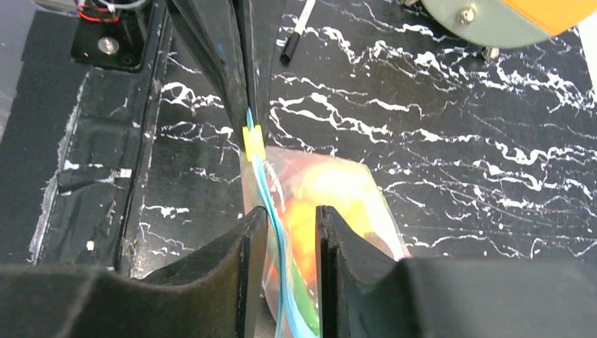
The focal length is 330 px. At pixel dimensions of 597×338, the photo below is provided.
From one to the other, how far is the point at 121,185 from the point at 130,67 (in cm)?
13.2

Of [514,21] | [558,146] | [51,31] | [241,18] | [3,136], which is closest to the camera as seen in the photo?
[241,18]

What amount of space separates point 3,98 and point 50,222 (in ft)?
0.439

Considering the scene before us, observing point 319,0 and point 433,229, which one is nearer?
point 433,229

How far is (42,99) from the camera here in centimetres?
34.0

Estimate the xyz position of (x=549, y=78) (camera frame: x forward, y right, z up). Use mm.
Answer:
(549, 429, 154)

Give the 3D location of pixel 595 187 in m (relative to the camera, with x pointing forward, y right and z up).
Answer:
(0.504, 0.470, -0.029)

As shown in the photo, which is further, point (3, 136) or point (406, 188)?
point (406, 188)

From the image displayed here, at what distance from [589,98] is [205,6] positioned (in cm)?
70.3

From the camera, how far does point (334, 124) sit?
1.367ft

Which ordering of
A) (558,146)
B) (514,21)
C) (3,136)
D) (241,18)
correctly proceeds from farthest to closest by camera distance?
(558,146), (514,21), (3,136), (241,18)

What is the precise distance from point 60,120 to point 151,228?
0.465 ft

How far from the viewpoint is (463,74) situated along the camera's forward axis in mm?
499

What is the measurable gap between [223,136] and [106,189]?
0.128m

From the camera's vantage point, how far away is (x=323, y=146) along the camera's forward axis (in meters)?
0.404

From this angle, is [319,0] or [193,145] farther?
[319,0]

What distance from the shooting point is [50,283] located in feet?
0.114

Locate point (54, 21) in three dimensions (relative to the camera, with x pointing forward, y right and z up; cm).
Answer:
(36.6, -26.3, 15.9)

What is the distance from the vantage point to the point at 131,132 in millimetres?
354

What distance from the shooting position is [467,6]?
1.466ft

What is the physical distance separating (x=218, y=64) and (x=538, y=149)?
0.540 m

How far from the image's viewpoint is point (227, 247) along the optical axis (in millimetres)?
98

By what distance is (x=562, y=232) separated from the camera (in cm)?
46.0
